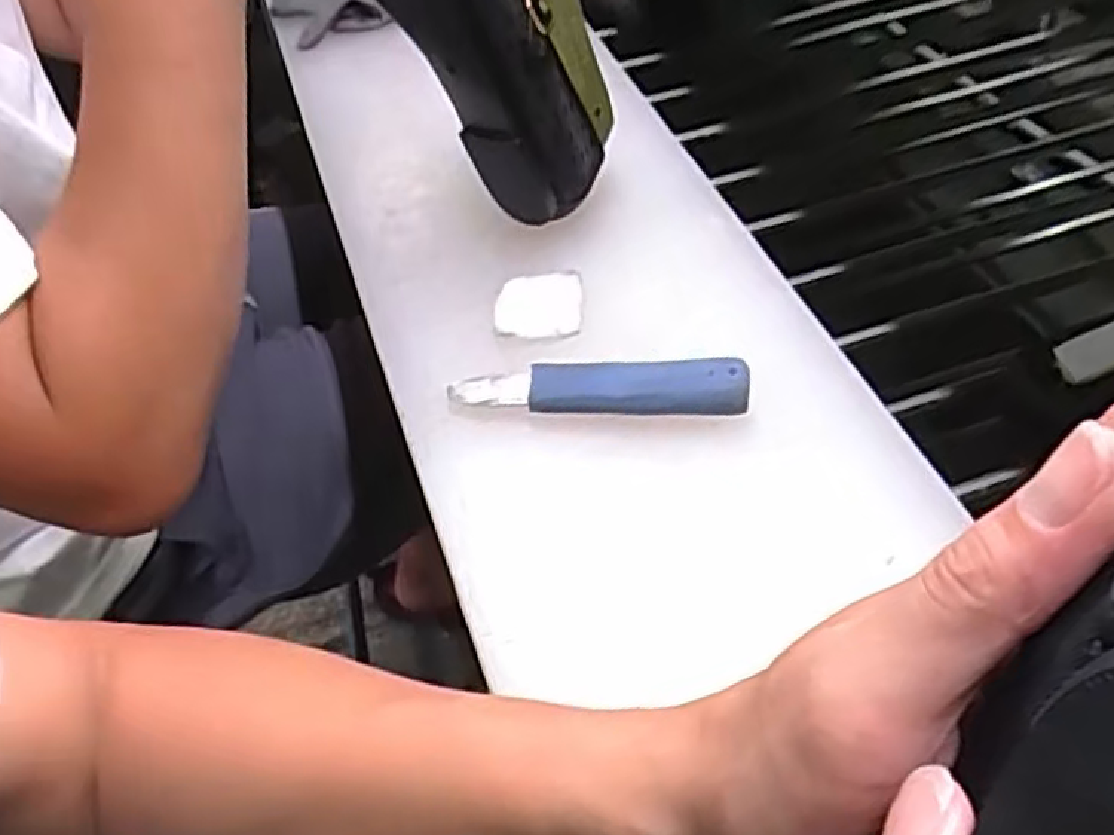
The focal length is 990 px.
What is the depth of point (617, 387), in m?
0.520
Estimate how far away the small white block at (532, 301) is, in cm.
59.0
